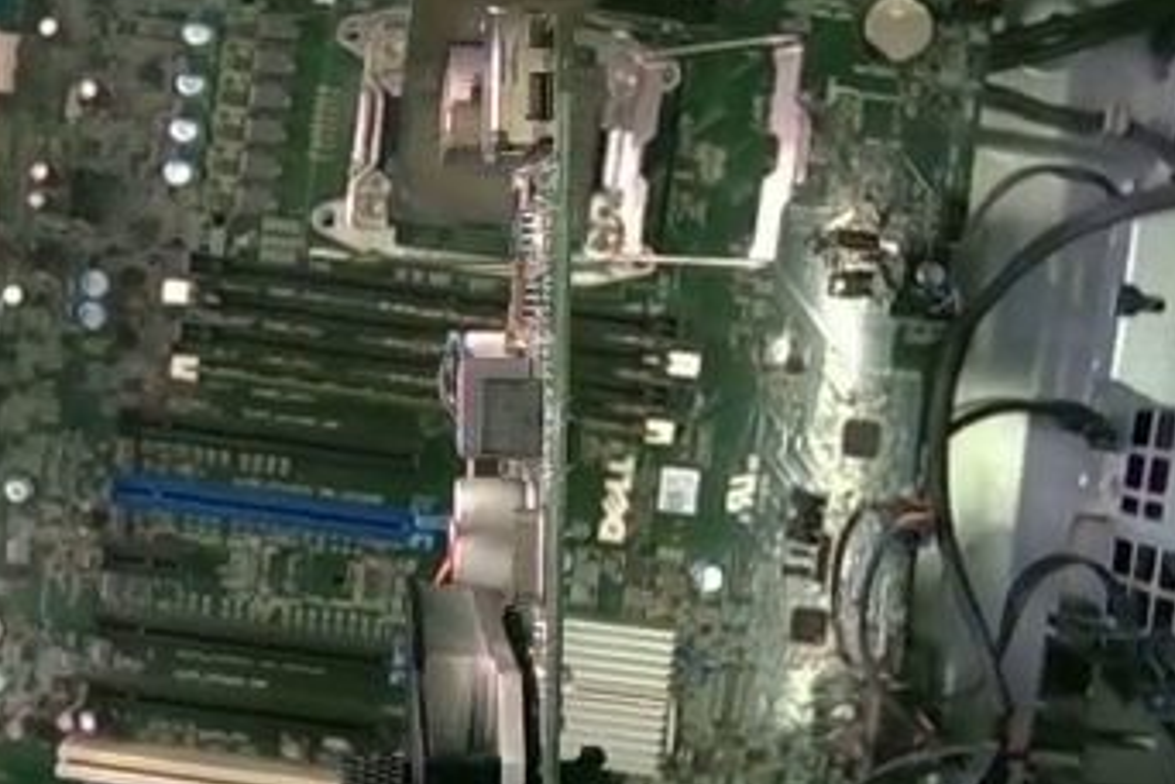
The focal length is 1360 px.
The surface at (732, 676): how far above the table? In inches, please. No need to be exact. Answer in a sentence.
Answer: Its height is 0 inches.
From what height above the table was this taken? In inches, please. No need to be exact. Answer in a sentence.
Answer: It's 16 inches up.
